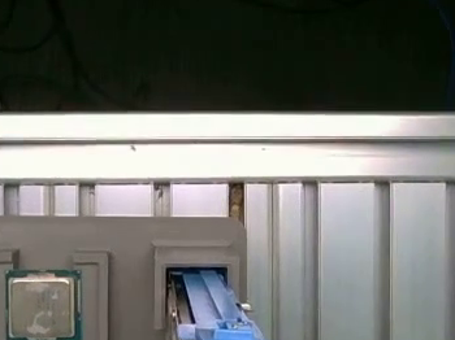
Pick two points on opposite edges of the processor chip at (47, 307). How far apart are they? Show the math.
Physical size ≈ 3.5 cm
Edge pixels: (7, 307), (78, 307)
Size in pixels = 78 − 7 = 71 px
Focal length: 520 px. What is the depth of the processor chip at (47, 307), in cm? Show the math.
Distance = focal length × physical size / size in pixels = 520 × 3.5 / 71 = 25.6 cm
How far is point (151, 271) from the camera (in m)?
0.266
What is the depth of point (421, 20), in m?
1.126
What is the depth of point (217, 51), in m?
1.108
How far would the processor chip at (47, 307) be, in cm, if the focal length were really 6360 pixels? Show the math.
Distance = focal length × physical size / size in pixels = 6360 × 3.5 / 71 = 313.5 cm
